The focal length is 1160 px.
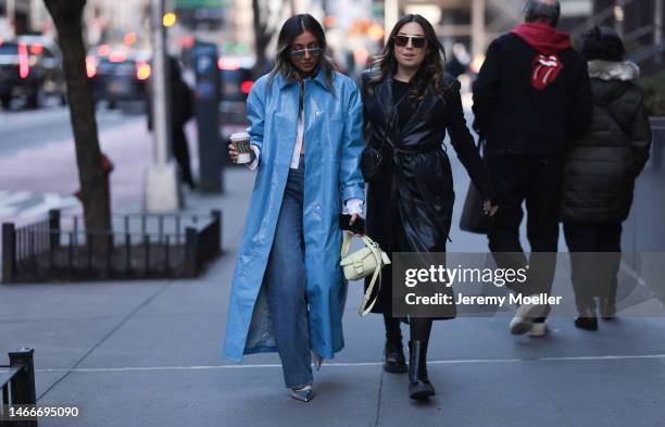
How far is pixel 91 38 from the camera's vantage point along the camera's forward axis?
75.9 m

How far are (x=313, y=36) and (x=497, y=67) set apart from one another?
145cm

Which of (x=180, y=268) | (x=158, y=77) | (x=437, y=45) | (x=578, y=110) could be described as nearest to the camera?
(x=437, y=45)

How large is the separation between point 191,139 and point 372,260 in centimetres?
2034

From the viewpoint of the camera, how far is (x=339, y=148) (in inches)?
209

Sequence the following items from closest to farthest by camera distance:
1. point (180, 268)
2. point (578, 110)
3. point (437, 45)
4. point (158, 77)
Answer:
point (437, 45), point (578, 110), point (180, 268), point (158, 77)

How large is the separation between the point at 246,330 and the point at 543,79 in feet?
7.29

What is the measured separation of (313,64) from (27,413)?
6.42ft

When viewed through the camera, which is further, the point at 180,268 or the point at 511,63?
the point at 180,268

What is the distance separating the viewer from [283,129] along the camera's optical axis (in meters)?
5.27

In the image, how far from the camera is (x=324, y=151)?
17.4 ft

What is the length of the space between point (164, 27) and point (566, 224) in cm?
745

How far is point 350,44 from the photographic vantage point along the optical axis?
64.9 meters

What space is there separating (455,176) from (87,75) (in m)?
7.13

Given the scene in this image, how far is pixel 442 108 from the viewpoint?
212 inches

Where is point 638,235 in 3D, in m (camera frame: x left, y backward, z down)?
(-2.02, -7.70, 0.14)

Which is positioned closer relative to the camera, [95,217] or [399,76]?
[399,76]

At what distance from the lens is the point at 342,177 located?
211 inches

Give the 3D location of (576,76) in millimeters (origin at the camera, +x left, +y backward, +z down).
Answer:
(-1326, -6328, -744)

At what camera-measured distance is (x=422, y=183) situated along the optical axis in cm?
538

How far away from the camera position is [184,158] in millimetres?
14938

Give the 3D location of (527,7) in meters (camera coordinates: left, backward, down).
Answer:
(-1.09, -6.48, -1.15)
